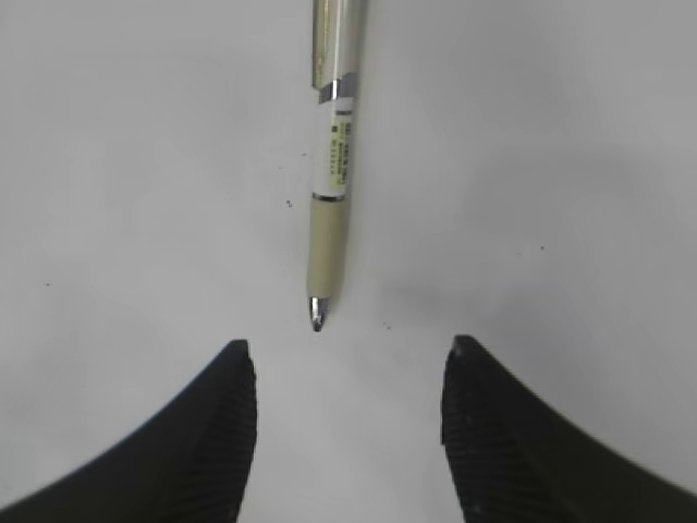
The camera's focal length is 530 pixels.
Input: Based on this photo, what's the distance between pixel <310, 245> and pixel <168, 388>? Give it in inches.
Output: 4.1
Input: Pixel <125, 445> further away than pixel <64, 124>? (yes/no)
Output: no
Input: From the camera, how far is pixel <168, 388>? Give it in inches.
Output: 9.5
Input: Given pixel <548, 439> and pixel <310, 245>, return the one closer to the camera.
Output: pixel <548, 439>
